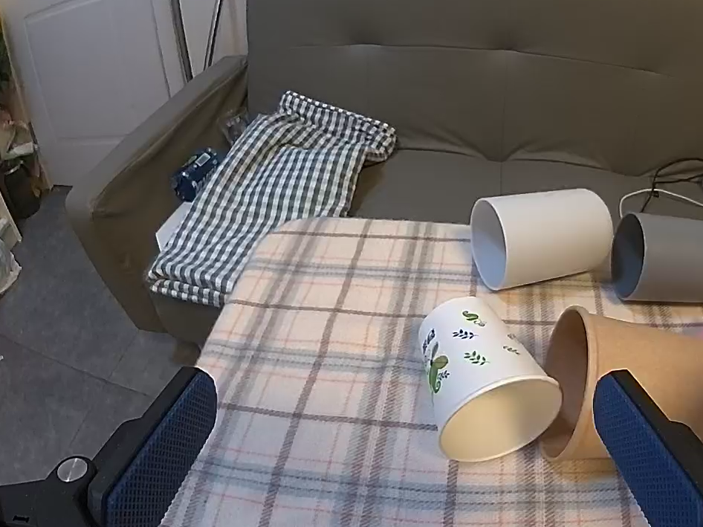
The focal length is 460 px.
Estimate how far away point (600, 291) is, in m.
0.361
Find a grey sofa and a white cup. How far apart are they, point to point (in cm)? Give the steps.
Grey sofa: pixel (496, 90), depth ~ 90.2 cm
White cup: pixel (540, 237), depth ~ 32.7 cm
Offset in the image plane ~ 32.5 cm
Depth offset = 90.2 - 32.7 = 57.5 cm
Total distance = sqrt(offset in the image plane**2 + depth offset**2) = sqrt(32.5**2 + 57.5**2) = 66.0 cm
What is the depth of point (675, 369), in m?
0.207
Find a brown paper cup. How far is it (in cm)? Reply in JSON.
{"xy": [660, 355], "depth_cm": 21.0}
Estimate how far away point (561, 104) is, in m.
0.889
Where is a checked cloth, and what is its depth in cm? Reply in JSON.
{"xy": [273, 186], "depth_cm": 76.9}
